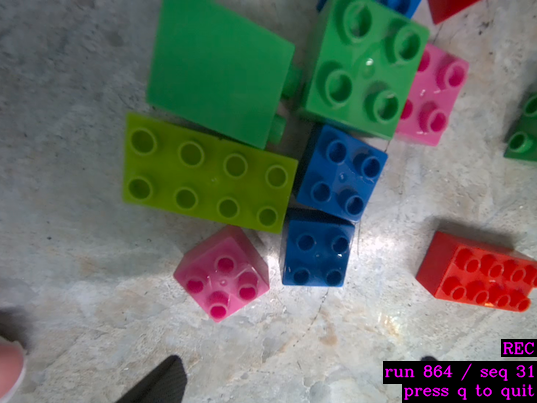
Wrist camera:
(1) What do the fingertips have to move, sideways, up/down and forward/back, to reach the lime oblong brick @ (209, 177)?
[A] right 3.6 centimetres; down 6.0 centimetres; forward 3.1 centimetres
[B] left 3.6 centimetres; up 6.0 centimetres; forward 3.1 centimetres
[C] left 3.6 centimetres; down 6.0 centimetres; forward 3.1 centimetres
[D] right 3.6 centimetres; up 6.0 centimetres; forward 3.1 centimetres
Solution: B
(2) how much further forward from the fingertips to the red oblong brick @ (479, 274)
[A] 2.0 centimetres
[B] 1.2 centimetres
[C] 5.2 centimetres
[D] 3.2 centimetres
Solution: C
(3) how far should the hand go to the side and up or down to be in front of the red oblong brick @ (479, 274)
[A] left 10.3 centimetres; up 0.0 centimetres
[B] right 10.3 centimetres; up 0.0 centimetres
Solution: B
